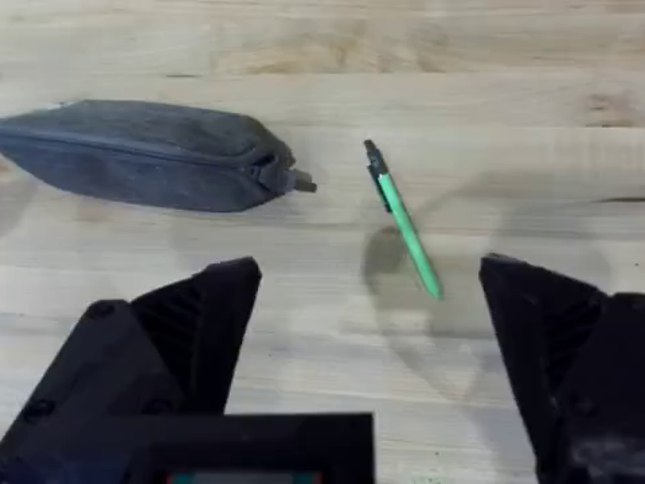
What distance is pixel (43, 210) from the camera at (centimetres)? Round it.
Pixel (43, 210) sits about 50 cm away.
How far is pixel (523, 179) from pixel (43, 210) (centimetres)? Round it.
It comes to 44 cm.
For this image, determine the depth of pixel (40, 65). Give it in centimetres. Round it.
Pixel (40, 65) sits about 49 cm away.
